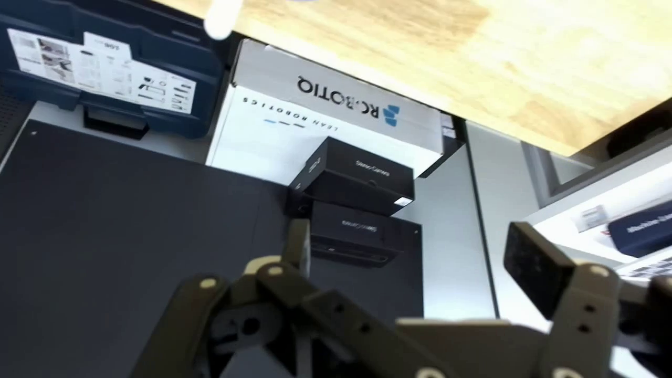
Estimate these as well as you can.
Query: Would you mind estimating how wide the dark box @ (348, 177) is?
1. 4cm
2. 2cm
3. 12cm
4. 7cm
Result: 3.
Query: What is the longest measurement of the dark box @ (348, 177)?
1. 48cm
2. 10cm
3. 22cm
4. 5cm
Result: 3.
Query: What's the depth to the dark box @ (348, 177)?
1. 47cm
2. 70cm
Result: 2.
